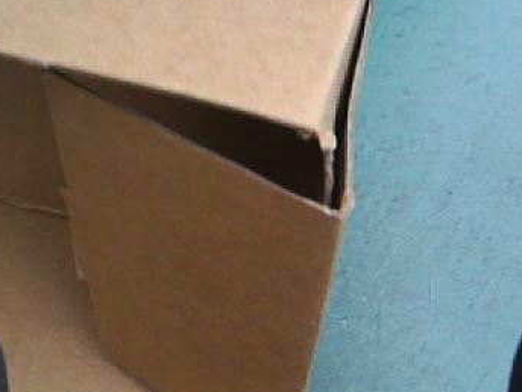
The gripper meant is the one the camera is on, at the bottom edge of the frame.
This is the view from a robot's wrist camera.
The box at pixel (143, 190) is at a depth of 22.5 cm.
Compared with the jaws, the box at pixel (143, 190) is off to the left.
